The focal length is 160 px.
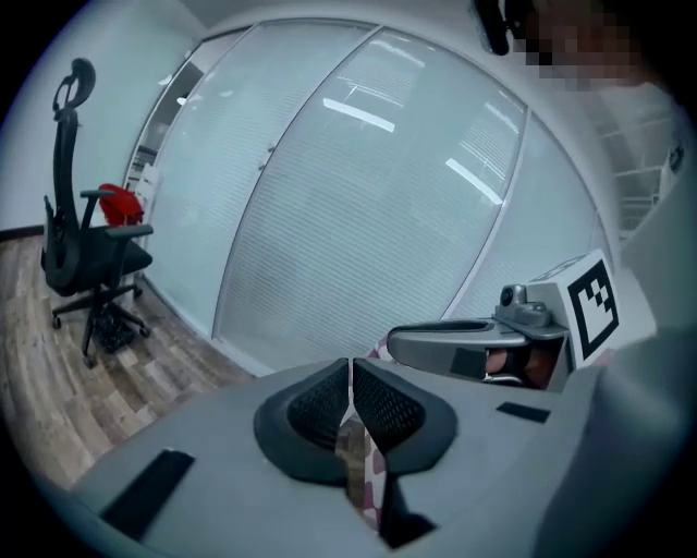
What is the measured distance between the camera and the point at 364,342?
2.491ft

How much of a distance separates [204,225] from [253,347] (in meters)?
0.719

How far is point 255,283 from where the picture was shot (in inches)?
28.83

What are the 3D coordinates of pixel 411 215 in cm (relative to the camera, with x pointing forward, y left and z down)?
(62.3, -25.5, -25.7)

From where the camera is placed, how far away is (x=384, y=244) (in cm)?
65.6

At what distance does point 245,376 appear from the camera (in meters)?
0.789

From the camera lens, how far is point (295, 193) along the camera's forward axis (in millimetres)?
631

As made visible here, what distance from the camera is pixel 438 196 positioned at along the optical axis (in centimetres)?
59.7

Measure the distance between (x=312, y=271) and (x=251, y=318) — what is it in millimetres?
435

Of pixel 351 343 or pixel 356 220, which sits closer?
pixel 356 220

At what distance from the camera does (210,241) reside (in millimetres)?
692

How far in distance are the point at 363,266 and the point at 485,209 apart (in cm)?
62.3

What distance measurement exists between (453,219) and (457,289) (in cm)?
31.2

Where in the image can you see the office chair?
(93, 263)

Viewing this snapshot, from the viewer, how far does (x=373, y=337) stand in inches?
29.51

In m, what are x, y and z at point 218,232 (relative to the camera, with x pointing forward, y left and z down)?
(0.681, 0.650, -0.228)

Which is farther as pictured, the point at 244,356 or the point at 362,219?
the point at 244,356
